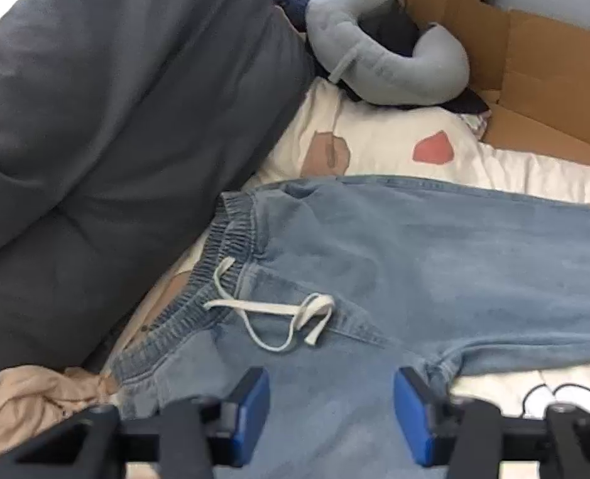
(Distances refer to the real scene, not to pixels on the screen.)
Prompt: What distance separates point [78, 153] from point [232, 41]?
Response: ~0.277 m

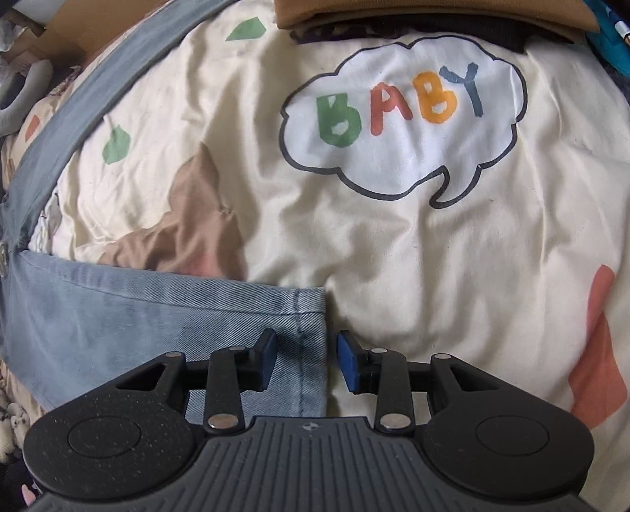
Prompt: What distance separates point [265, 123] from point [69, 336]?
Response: ~0.332 m

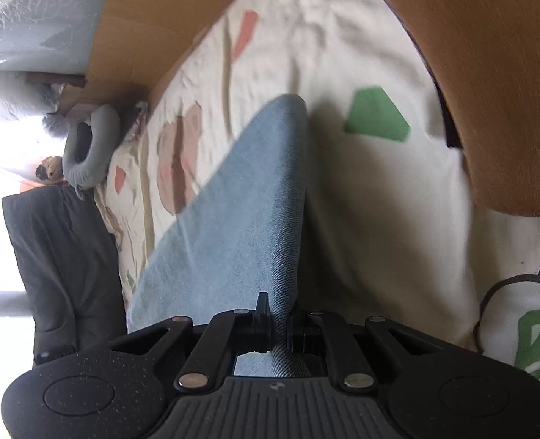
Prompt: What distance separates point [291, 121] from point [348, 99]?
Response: ~0.060 m

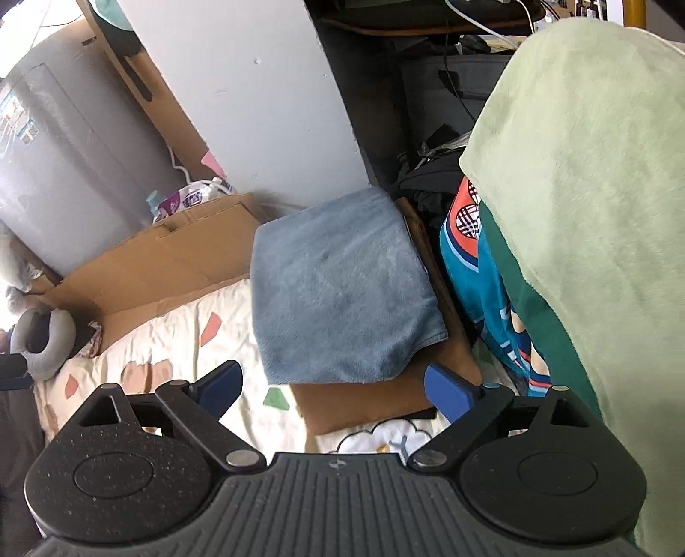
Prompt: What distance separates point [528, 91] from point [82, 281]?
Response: ~1.119 m

